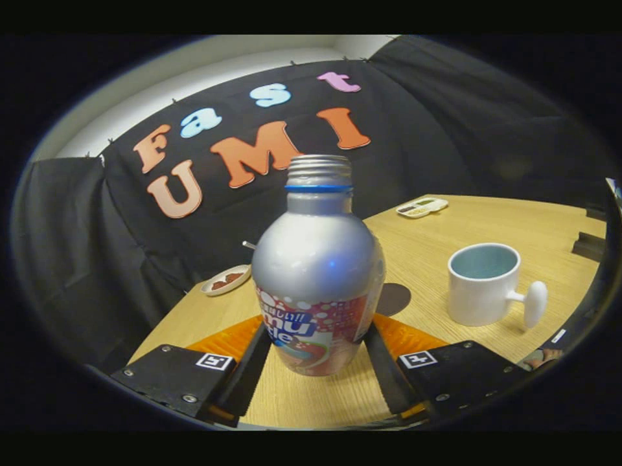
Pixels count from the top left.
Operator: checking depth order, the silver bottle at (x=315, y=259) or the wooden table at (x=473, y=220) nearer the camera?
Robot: The silver bottle
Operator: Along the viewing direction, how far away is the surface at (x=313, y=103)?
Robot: 67.2 centimeters
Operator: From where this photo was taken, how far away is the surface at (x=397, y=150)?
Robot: 72.8 centimeters
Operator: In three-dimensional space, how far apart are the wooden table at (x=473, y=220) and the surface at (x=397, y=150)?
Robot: 49.5 centimeters
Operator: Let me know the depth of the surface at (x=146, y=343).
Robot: 36.6 centimeters
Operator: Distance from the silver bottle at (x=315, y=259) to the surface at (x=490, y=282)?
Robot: 14.6 centimeters
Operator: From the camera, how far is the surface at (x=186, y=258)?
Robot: 80.0 centimeters
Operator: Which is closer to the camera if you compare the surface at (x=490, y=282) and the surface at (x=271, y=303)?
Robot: The surface at (x=271, y=303)
